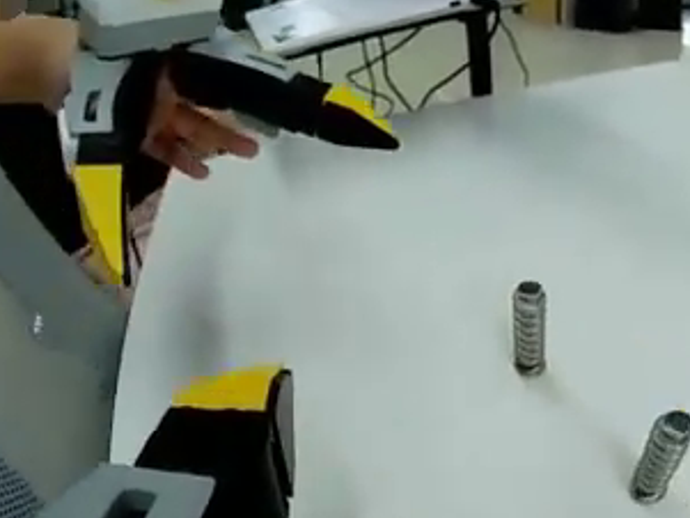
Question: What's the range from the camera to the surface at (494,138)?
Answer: 492 millimetres.

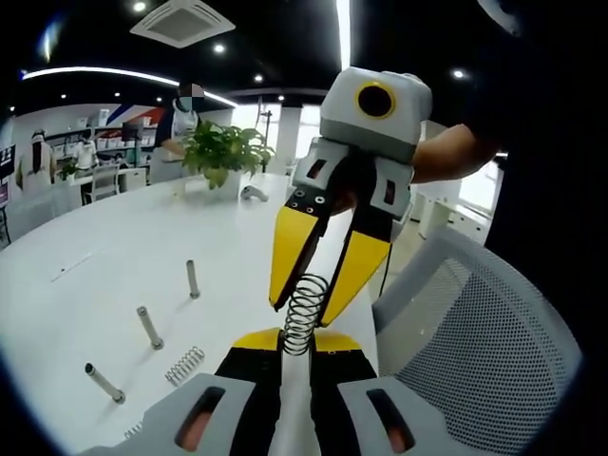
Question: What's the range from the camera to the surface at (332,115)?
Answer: 125 millimetres.

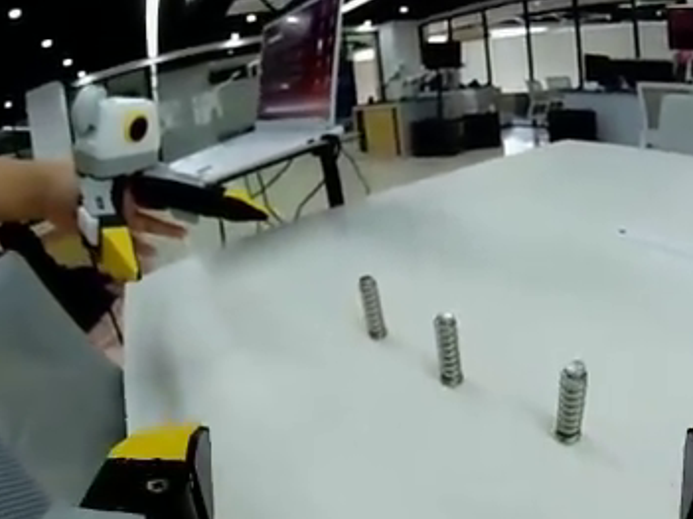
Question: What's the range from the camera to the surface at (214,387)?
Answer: 344 millimetres.

